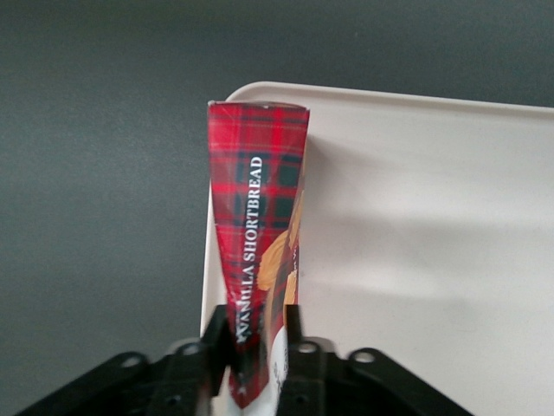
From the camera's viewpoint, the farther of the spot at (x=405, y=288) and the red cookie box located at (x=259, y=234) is the spot at (x=405, y=288).
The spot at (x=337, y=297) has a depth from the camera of 242 millimeters.
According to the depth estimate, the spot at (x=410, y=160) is 233 millimeters from the camera.
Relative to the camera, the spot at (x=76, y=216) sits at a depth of 241 millimeters.
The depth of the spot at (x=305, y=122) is 134 millimeters.
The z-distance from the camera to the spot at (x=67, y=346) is 250 millimeters.
